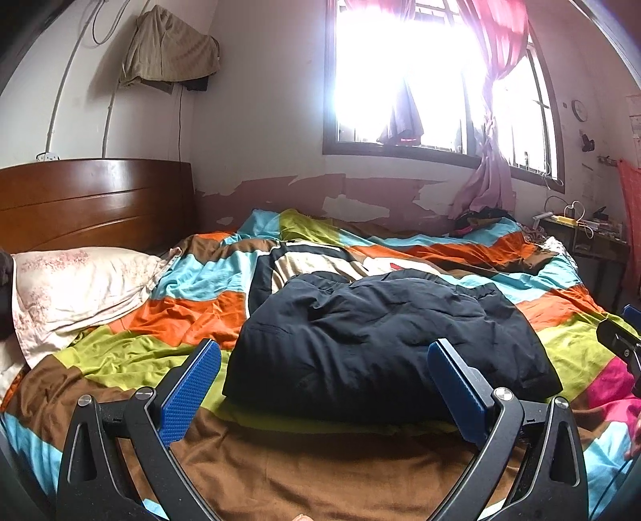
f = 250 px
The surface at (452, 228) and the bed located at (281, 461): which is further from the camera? I think the surface at (452, 228).
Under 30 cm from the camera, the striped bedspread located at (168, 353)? no
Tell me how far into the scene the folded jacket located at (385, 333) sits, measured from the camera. Looks like 31.4 cm.
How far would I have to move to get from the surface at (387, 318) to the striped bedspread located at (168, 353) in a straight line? It's about 42.2 cm.
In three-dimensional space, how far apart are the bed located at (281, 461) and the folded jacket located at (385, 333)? roughly 21.2 cm
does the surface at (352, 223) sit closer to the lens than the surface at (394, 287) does no
